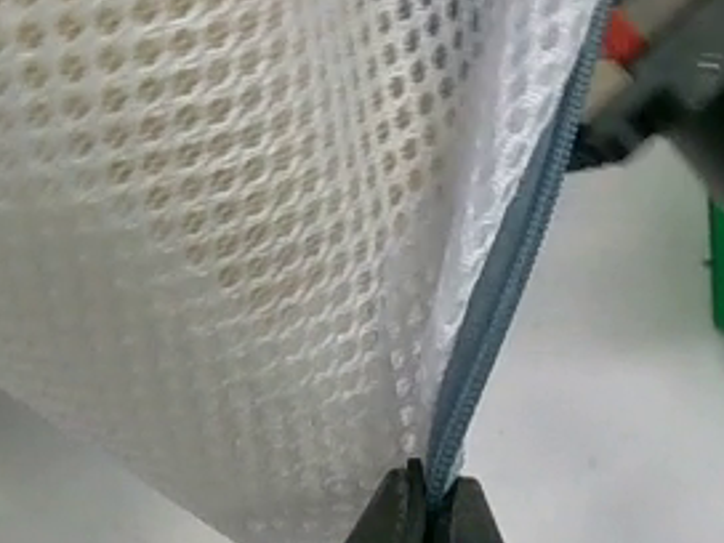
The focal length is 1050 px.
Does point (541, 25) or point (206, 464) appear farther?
point (206, 464)

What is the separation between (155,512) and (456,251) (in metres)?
0.160

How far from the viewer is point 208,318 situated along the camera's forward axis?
0.537ft

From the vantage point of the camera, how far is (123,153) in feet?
0.525

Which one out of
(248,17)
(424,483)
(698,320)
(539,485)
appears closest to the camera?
(424,483)

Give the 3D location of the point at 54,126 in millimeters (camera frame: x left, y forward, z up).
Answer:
(44, 160, 21)

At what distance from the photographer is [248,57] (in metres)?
0.158

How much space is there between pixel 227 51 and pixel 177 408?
0.056 metres

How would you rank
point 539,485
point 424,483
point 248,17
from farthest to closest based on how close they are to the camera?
1. point 539,485
2. point 248,17
3. point 424,483

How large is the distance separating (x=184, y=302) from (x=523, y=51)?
0.064 meters

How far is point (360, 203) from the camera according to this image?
157 millimetres

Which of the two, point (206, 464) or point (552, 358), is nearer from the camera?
point (206, 464)

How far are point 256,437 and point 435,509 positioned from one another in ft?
0.160

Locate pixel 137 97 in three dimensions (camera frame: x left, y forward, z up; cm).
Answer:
(3.2, 15.9, 2.5)

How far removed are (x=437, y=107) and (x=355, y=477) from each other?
0.187 ft

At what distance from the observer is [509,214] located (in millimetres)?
145

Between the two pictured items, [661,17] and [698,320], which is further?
[698,320]

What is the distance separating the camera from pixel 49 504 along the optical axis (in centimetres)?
25.7

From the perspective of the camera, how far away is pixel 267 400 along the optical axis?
16.4 cm

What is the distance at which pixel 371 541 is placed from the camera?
0.367 feet

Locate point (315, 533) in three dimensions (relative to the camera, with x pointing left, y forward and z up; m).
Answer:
(0.007, 0.167, -0.042)

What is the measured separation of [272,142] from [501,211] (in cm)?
3.7

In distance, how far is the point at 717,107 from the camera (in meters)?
0.158
